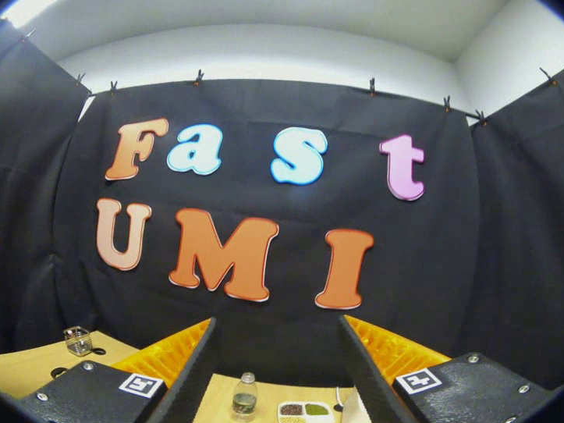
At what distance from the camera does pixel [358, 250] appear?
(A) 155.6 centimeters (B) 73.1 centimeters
(B)
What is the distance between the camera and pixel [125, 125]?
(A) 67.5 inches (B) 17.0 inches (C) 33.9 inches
(C)
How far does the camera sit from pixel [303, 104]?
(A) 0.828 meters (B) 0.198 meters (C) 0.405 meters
(A)
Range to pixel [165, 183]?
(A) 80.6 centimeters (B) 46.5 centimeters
(A)
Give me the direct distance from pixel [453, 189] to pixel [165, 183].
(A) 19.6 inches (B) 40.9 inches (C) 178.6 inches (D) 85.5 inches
(B)
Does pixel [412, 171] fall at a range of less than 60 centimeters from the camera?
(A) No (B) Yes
(A)
